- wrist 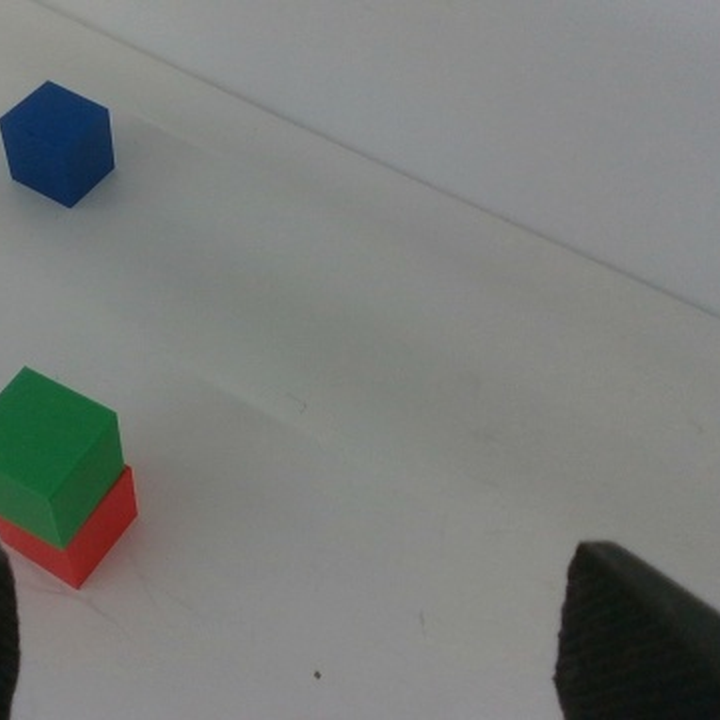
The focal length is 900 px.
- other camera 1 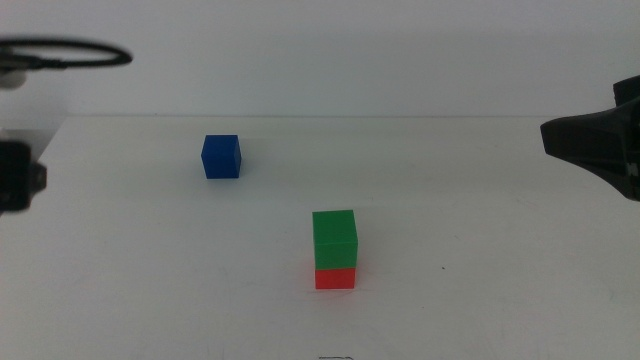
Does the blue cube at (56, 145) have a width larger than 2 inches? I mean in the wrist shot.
Yes.
